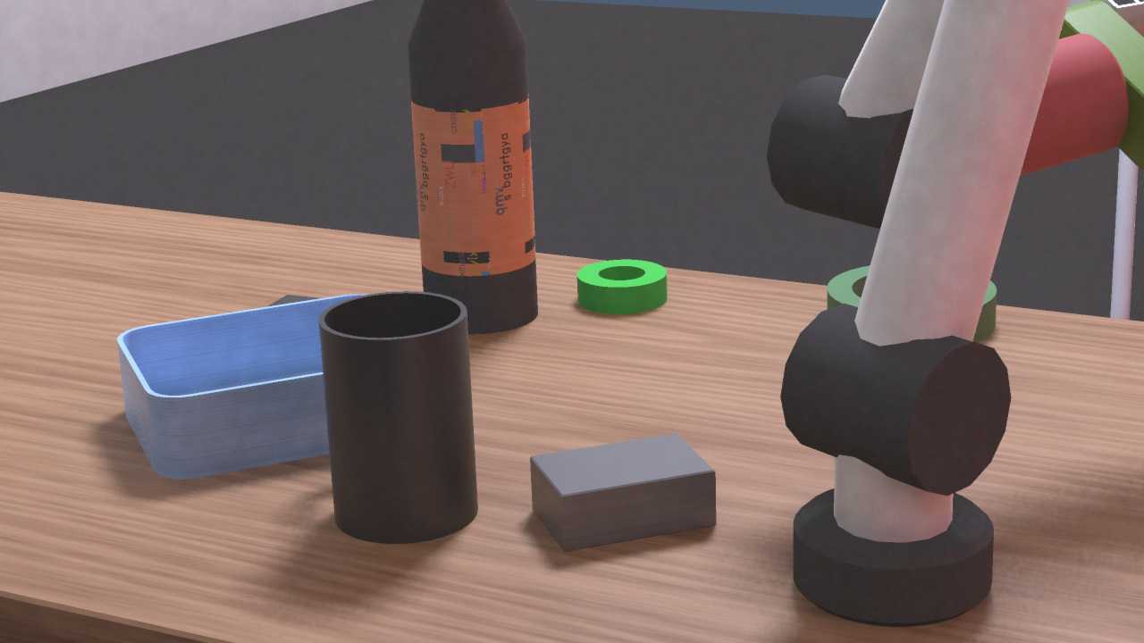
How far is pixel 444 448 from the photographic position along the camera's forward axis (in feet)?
3.337

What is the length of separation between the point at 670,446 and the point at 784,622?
15.0 cm

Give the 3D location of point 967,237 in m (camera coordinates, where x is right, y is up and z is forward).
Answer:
(0.176, 0.038, 0.899)

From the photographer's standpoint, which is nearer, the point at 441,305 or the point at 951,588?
the point at 951,588

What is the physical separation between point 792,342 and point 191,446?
395 mm

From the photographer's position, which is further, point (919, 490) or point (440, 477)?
point (440, 477)

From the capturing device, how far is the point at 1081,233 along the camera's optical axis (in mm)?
3793

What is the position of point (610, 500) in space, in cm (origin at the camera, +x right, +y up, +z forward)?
(1.9, -8.9, 100.7)

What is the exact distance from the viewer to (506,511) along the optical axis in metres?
1.057

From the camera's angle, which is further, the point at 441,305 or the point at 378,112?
the point at 378,112

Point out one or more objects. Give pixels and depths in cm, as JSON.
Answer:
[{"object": "tray", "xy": [234, 413], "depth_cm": 111.1}, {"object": "box", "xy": [622, 491], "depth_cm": 100.8}]

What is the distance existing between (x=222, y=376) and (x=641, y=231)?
2701 mm

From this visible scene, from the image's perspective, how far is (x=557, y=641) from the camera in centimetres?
92.1

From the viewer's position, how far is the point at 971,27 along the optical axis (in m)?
0.896

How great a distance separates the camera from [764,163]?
4353 millimetres

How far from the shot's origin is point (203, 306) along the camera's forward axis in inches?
54.94

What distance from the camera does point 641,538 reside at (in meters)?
1.020

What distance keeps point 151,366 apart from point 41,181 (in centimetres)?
335.6
